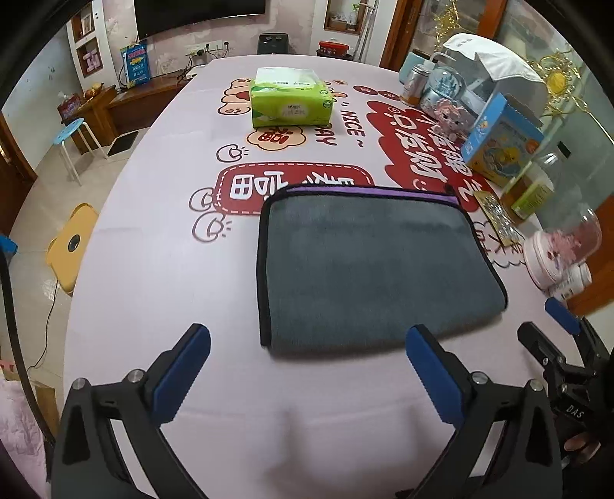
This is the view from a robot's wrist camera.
Depth reading at the green tissue pack at (x=289, y=101)? I need it in cm. Answer: It's 30.8 cm away.
Depth reading at the spot at pixel (x=402, y=215)? I need it in cm. Answer: Depth: 27.6 cm.
Order the spot at pixel (x=493, y=212) and the grey towel at (x=368, y=264) by distance to the camera: which is closest? Answer: The grey towel at (x=368, y=264), it seems.
how far the grey towel at (x=368, y=264) from the green tissue pack at (x=289, y=101)
I need it in cm. Answer: Just about 27.7 cm.
Between the spot at pixel (x=374, y=146) and the pink table at (x=161, y=268), which is at greater depth? Answer: The spot at pixel (x=374, y=146), I'd say.
What's the depth of the spot at pixel (x=154, y=305) in this frame? I need it in cm. Answer: Somewhere near 20.6 cm.
